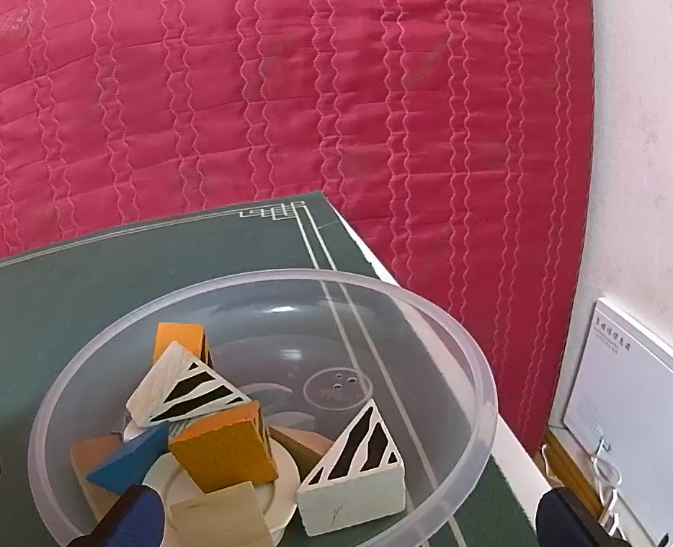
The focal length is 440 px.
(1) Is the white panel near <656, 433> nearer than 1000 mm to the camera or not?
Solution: Yes
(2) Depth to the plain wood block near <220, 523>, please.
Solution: Roughly 12.4 cm
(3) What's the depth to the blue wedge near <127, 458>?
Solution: Roughly 15.4 cm
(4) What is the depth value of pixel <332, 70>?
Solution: Roughly 58.3 cm
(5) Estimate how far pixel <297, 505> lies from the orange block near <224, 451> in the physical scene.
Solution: Roughly 3.4 cm
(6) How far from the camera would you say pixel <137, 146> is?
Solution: Roughly 56.6 cm
